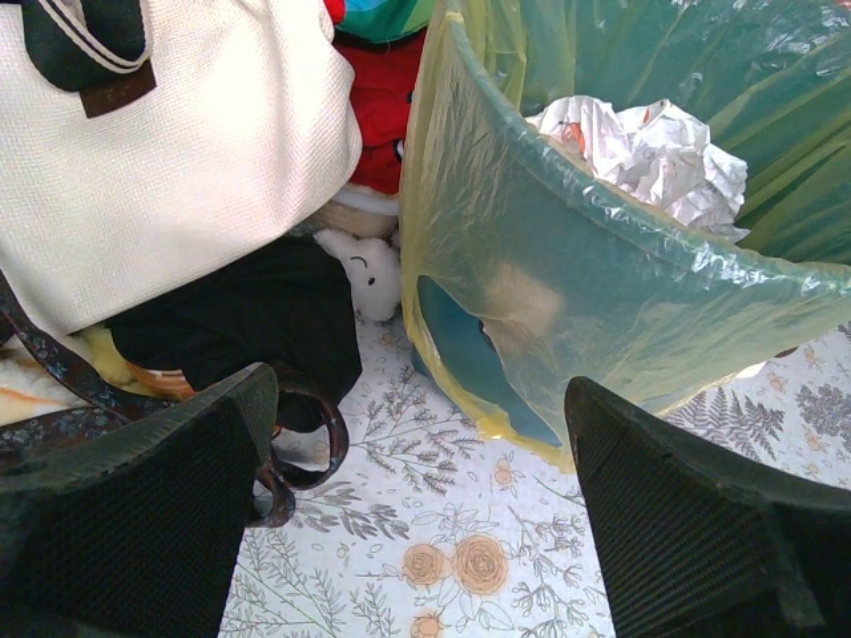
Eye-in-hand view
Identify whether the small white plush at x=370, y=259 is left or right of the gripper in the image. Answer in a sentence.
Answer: The small white plush at x=370, y=259 lies to the gripper's left.
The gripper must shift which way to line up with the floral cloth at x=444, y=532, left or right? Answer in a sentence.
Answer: The floral cloth at x=444, y=532 is positioned to the gripper's right.
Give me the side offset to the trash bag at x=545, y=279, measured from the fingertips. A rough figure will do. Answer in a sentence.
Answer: The horizontal offset in the image from the tool tip to the trash bag at x=545, y=279 is 5cm to the right.
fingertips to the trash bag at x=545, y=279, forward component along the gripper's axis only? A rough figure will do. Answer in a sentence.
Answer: In the pointing direction, the distance still to close between the jaws and the trash bag at x=545, y=279 is 6cm.
